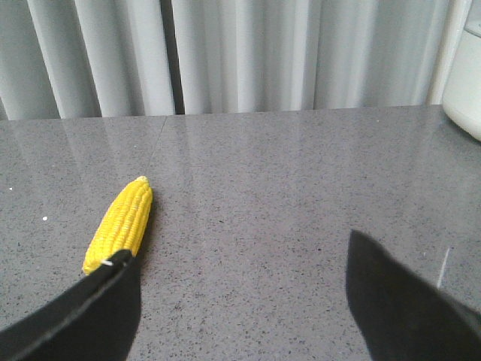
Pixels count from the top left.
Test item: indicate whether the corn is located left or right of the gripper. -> left
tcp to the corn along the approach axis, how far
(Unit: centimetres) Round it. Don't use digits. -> twenty-five centimetres
